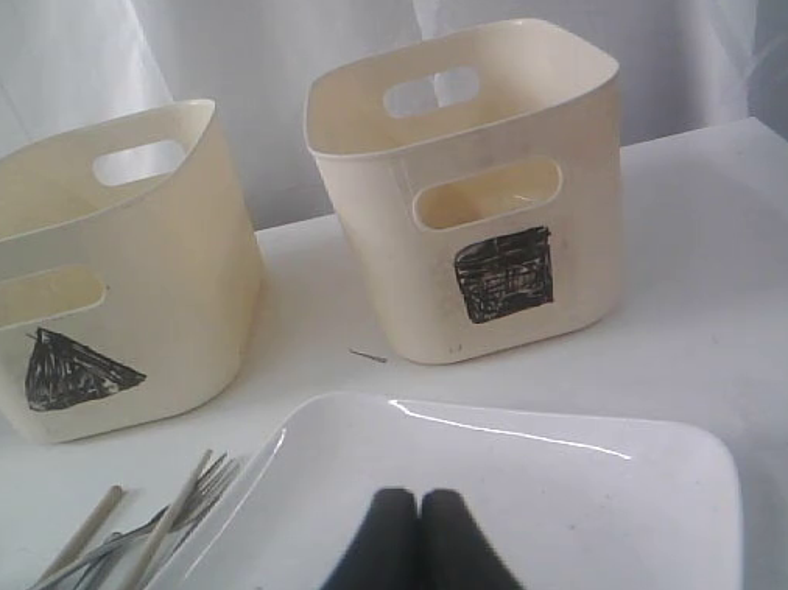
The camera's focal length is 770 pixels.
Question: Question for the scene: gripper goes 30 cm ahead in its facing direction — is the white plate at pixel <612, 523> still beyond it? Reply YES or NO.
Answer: NO.

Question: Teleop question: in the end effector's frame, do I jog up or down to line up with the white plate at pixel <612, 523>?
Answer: Down.

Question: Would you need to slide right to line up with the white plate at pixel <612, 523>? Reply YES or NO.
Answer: YES.

